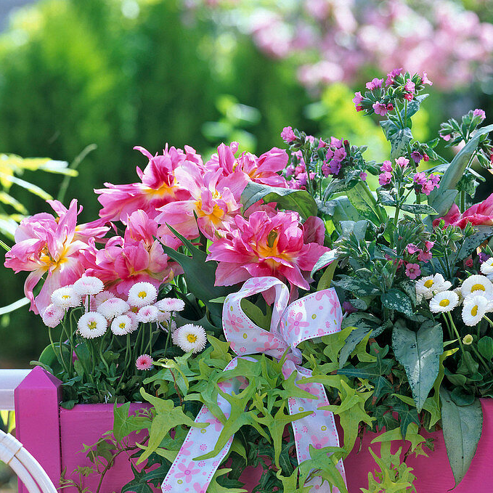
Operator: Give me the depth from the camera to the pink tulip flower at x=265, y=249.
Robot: 118 cm
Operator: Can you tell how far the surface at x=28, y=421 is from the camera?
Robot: 119 cm
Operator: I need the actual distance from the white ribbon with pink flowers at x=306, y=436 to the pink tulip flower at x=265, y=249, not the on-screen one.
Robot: 19 cm
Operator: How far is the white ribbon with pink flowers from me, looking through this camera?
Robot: 115 cm
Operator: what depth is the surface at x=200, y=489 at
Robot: 113 cm
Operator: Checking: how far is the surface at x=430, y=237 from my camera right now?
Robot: 119 cm
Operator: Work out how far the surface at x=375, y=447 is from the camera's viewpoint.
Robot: 118 cm
